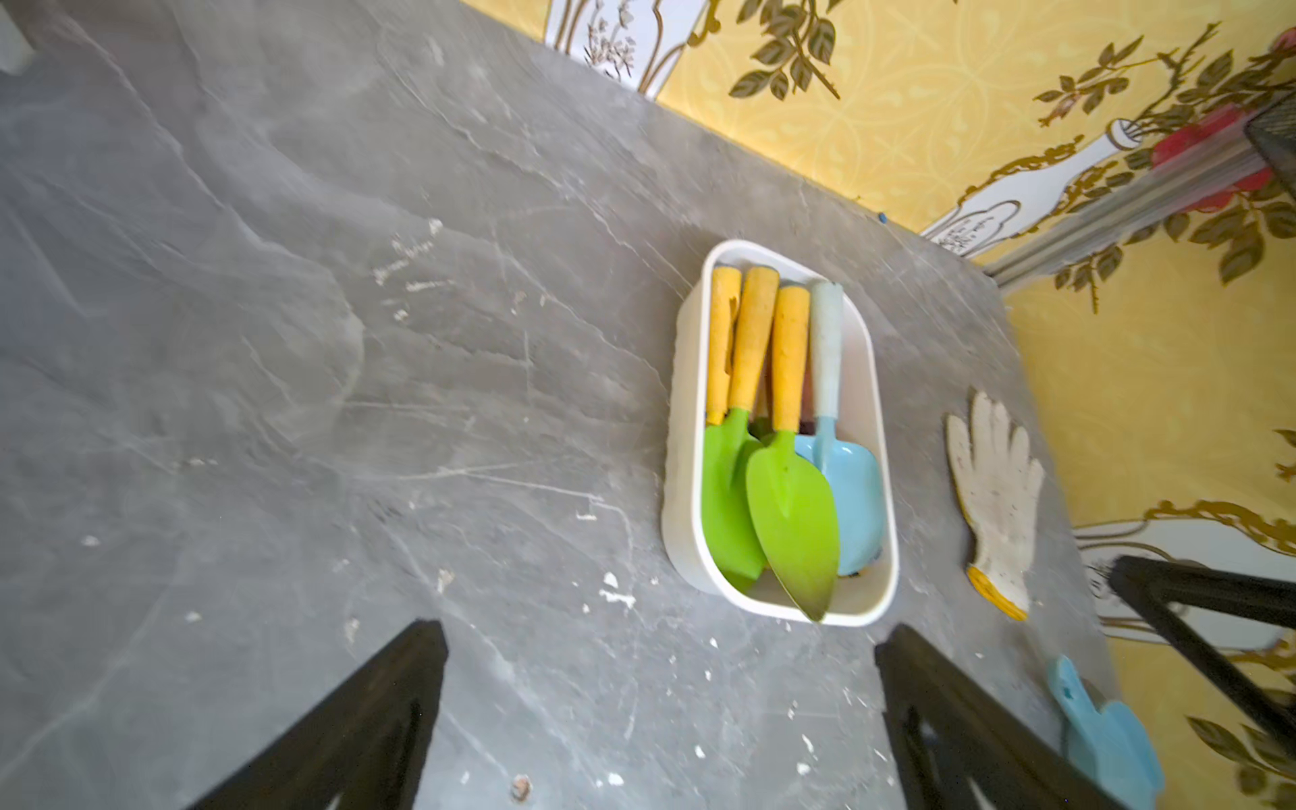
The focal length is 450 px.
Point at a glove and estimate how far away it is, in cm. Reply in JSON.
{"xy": [996, 470], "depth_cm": 49.9}
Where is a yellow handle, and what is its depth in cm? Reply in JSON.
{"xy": [726, 279], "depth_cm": 32.5}
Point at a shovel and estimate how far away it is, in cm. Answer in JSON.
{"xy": [848, 465], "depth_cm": 33.0}
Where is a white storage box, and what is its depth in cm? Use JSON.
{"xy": [861, 597], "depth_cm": 29.5}
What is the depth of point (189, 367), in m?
0.223
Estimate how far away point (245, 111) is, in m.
0.275
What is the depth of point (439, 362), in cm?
27.8
